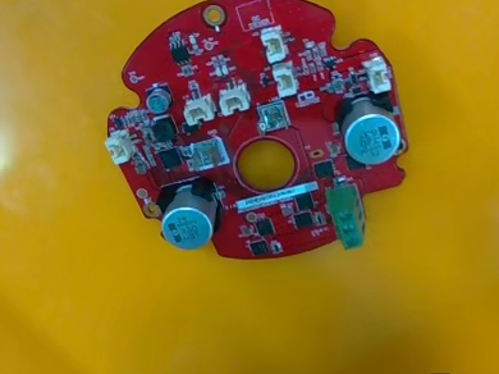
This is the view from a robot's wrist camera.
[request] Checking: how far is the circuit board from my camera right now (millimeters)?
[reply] 151 mm
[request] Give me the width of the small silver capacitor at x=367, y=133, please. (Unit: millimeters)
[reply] 18 mm
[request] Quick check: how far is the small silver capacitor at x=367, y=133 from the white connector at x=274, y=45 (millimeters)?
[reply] 37 mm
